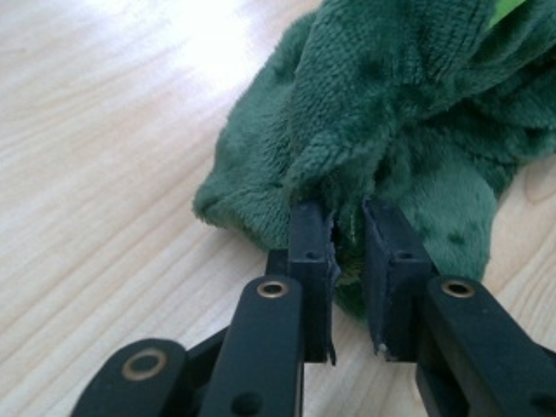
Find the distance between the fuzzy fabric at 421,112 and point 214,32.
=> about 17.3 cm
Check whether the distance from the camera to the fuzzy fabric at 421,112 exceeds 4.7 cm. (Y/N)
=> Y
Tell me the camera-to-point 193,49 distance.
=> about 22.8 cm
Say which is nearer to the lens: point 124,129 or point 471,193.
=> point 471,193
